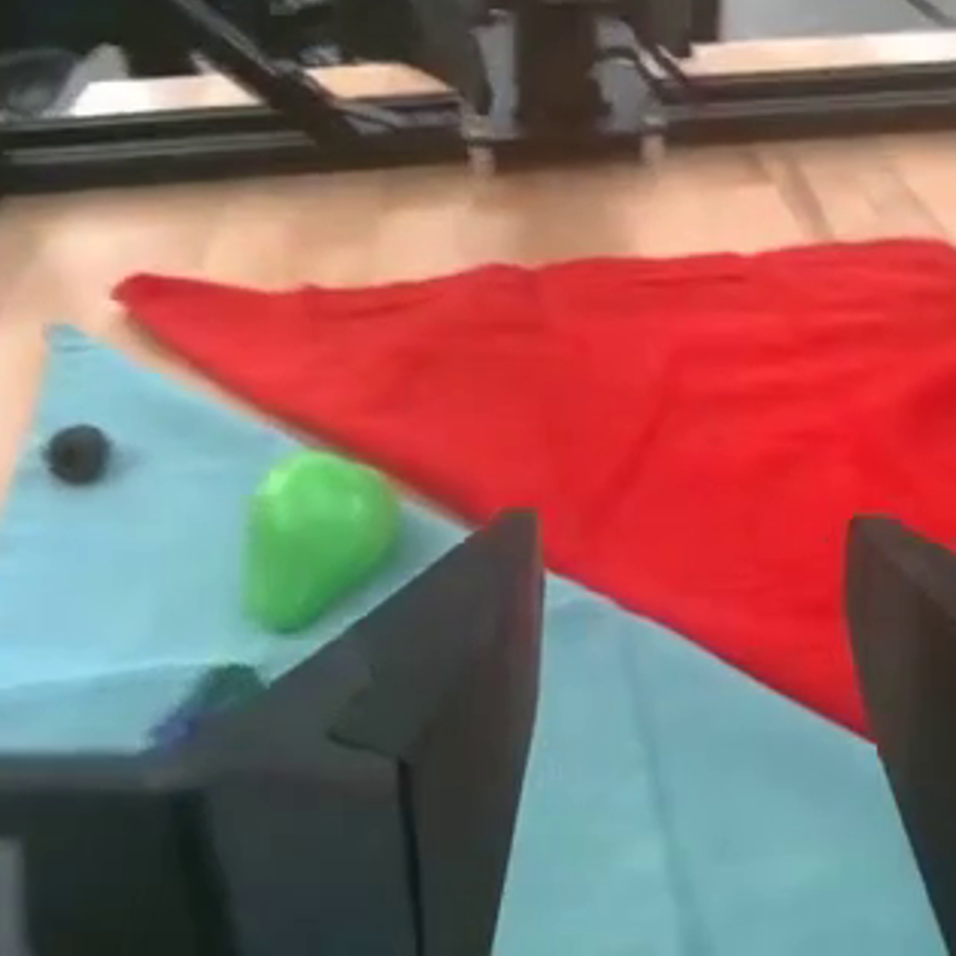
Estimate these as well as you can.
Can you estimate how wide the green cap seen at 323,517 actually is in cm? -> 5 cm.
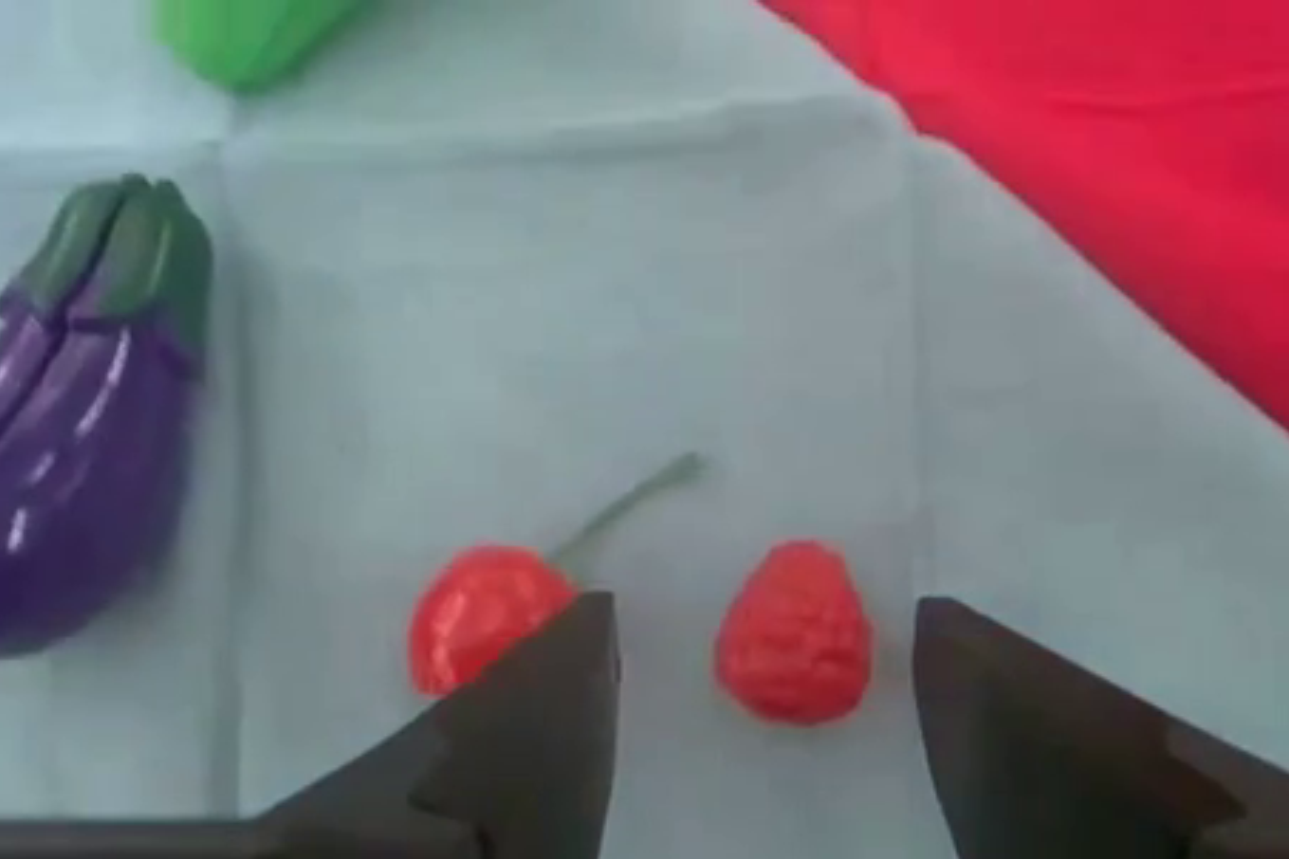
Can you estimate how wide the red raspberry seen at 789,658 actually is in cm? -> 2 cm.
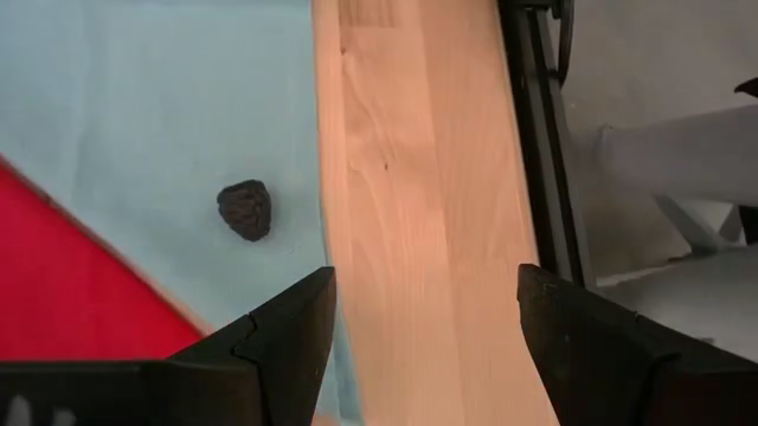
Can you estimate how wide the small dark bumpy berry seen at 243,199 actually is in cm? -> 2 cm.
